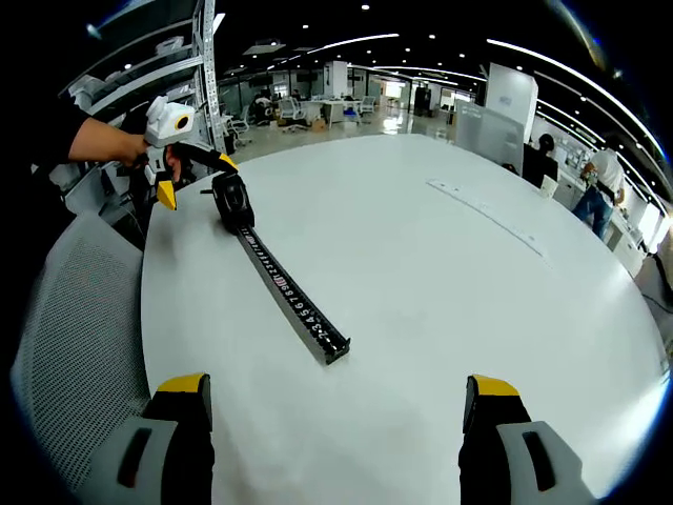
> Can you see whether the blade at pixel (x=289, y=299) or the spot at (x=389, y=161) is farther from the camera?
The spot at (x=389, y=161).
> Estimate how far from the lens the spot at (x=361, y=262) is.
25.4cm.
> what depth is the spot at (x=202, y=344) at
18.1cm.
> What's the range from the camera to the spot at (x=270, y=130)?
357.0cm.
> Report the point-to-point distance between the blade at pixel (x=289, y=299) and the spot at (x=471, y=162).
66.4cm.
